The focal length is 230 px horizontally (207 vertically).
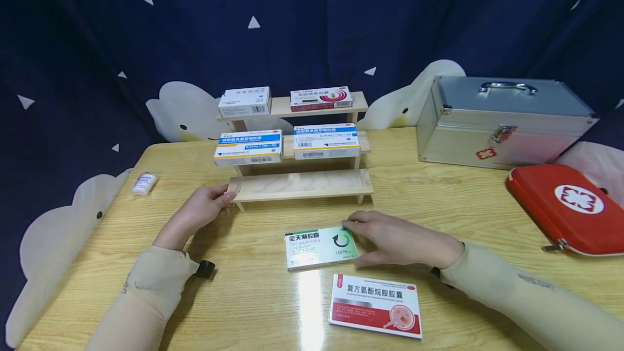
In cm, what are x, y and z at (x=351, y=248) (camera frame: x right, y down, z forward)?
(7.4, 14.5, 41.4)

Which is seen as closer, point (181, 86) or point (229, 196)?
point (229, 196)

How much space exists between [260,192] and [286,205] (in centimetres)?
6.7

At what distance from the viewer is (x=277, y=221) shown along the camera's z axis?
48.1 centimetres

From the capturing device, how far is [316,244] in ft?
1.383

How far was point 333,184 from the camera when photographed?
1.554 ft

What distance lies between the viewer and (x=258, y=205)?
506mm

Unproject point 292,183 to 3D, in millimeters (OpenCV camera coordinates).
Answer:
(-34, 20, 482)

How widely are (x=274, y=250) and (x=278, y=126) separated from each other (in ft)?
1.190

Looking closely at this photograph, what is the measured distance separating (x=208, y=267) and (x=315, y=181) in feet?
0.842

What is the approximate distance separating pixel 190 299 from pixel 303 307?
0.631 ft

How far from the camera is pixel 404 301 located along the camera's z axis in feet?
1.144

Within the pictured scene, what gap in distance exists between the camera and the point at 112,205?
54.0 cm

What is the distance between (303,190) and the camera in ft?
1.539

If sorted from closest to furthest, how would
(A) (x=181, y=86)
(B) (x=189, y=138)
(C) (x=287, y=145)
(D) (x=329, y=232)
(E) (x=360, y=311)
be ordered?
(E) (x=360, y=311)
(D) (x=329, y=232)
(C) (x=287, y=145)
(A) (x=181, y=86)
(B) (x=189, y=138)

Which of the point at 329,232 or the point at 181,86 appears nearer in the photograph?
the point at 329,232

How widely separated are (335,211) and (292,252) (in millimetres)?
129

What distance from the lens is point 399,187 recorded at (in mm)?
521

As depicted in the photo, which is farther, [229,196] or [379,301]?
[229,196]

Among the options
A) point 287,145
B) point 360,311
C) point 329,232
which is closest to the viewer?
point 360,311

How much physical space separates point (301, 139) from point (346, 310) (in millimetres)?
323

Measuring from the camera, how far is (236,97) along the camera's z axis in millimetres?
451

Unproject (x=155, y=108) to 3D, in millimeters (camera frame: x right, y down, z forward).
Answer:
(-405, -194, 614)
